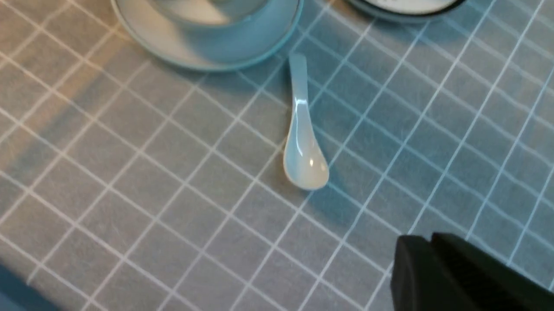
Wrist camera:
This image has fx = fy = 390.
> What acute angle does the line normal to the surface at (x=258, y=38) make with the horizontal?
84 deg
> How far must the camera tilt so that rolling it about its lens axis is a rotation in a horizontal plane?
18 deg
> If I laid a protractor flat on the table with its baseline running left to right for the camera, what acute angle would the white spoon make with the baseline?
88 deg
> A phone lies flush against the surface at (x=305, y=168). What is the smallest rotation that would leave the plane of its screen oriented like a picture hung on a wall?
58 deg
